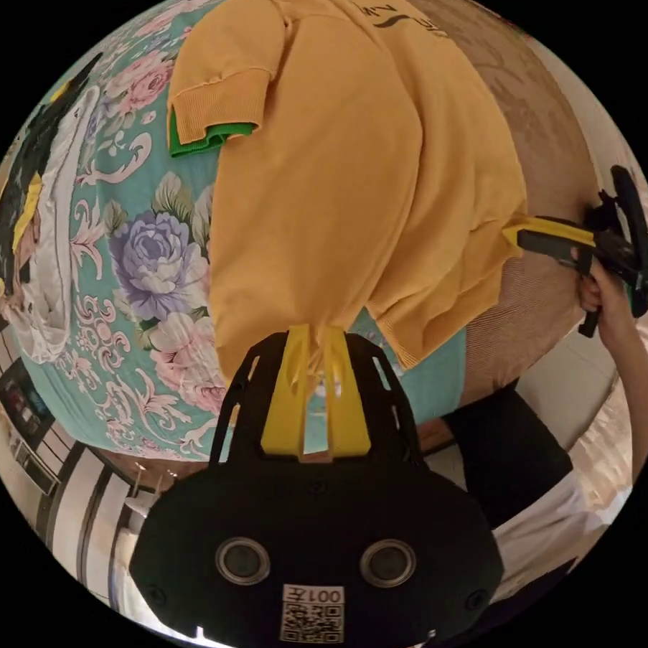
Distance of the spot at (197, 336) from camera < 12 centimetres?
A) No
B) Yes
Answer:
A)
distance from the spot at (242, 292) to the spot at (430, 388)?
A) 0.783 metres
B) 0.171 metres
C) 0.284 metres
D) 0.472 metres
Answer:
C)
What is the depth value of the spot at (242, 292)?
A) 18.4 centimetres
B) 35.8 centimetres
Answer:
A)
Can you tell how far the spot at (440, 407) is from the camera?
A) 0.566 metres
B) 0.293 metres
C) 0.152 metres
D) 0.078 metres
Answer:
B)
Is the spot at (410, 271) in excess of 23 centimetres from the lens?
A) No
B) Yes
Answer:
A)
